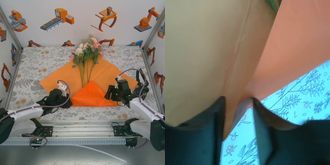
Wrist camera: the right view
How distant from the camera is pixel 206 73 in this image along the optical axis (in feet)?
0.49

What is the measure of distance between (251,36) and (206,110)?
0.11 m

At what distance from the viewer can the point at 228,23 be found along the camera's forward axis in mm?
155

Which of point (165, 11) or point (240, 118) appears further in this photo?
point (240, 118)

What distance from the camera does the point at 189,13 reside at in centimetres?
13.7

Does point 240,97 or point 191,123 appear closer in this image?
point 191,123

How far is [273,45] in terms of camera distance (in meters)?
0.18

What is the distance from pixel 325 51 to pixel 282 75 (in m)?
0.09

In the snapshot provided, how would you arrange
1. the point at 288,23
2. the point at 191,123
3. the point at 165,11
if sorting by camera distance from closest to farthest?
the point at 191,123 < the point at 165,11 < the point at 288,23

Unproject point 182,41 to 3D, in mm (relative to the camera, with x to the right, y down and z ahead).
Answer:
(-68, -43, 136)

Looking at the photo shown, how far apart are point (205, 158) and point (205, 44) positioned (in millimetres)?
115

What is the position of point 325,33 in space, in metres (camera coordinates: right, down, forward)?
(0.116, -0.074, 0.208)

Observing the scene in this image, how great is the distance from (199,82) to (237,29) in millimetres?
77

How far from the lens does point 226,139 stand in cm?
16.4

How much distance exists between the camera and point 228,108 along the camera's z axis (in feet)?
0.52

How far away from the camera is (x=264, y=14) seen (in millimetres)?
174

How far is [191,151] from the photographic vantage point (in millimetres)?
53

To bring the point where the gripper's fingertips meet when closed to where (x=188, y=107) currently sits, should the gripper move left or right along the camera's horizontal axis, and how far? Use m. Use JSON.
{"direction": "left", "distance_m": 0.055}

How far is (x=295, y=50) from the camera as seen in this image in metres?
0.19

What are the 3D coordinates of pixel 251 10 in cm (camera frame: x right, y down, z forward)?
(0.4, -8.9, 16.5)

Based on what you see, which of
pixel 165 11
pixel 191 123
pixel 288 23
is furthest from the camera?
pixel 288 23

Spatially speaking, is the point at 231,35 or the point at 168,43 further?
the point at 231,35

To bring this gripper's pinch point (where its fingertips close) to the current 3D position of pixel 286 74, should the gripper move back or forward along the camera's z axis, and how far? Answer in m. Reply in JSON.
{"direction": "forward", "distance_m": 0.038}

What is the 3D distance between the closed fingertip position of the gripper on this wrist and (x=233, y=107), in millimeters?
17

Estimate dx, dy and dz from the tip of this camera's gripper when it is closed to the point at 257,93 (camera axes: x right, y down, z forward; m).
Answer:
(0.022, -0.006, 0.021)

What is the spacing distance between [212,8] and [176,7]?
38 mm

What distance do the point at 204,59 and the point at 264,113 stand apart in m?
0.09
